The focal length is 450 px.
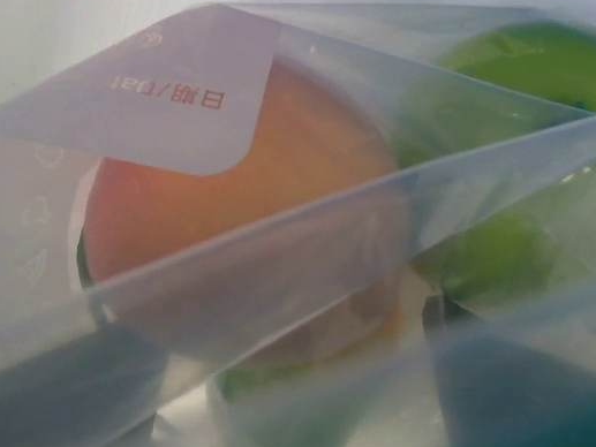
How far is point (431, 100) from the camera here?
167 mm

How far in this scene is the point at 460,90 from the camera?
0.530ft

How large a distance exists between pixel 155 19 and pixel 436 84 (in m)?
0.135

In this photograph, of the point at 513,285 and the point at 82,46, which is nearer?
the point at 513,285

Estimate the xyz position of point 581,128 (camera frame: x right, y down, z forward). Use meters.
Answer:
(0.091, -0.030, 0.142)

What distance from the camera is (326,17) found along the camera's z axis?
0.185 m

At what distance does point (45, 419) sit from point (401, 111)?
0.482ft

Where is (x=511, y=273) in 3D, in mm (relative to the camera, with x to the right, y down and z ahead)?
(72, 17, 150)

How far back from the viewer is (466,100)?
0.161 metres

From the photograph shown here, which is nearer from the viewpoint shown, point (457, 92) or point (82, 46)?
point (457, 92)

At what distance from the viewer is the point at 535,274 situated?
0.150m

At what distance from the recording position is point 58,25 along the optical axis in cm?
23.9

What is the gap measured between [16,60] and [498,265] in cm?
26.6

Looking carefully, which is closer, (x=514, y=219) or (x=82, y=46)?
(x=514, y=219)

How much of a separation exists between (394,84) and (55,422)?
0.151m

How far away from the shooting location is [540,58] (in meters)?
0.154

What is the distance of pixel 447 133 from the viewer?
0.165m

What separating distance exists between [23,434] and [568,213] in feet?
0.520

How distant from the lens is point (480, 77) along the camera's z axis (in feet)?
0.530

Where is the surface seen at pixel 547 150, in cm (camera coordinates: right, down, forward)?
(8.1, -2.4, 14.5)

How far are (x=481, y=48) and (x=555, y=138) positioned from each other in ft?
0.140
